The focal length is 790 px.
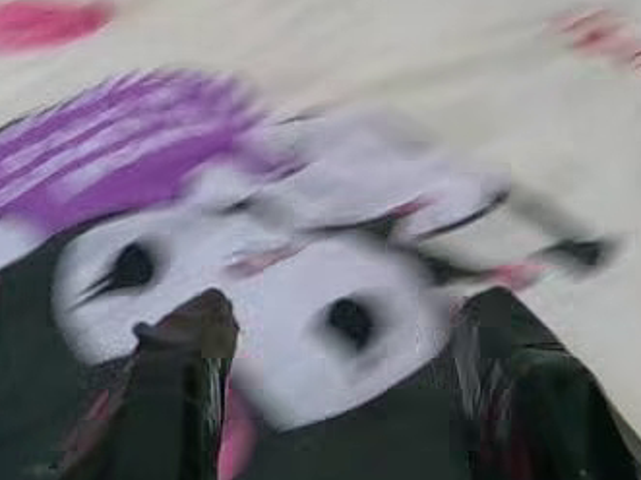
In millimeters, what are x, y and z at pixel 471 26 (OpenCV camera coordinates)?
(71, -102, 381)

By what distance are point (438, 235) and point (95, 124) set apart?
12.8 cm

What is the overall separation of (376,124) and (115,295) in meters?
0.125

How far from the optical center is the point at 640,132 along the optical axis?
11.75 inches

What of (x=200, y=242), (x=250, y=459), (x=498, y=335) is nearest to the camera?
(x=498, y=335)

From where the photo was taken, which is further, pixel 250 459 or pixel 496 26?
pixel 496 26

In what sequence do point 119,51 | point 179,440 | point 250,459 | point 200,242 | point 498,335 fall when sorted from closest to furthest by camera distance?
point 179,440 → point 498,335 → point 250,459 → point 200,242 → point 119,51

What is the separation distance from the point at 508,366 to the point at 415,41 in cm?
30.0

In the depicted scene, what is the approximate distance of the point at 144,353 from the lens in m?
0.084

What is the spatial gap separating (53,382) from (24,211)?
68 millimetres

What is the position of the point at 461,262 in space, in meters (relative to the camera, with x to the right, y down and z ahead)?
(0.041, 0.007, 0.236)

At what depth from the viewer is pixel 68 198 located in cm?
24.8

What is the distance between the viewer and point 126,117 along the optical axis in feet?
0.927

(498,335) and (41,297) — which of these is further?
(41,297)

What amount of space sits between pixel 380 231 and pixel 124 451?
0.590 feet

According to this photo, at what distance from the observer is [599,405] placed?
3.04 inches

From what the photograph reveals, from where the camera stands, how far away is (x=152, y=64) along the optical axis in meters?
0.331

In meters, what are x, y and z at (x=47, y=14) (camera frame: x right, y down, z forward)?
(-0.136, -0.112, 0.381)

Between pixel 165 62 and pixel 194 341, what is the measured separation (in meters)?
0.266

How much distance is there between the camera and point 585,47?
35.9cm

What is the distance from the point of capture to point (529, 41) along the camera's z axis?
365mm

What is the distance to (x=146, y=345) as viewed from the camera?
0.280 ft
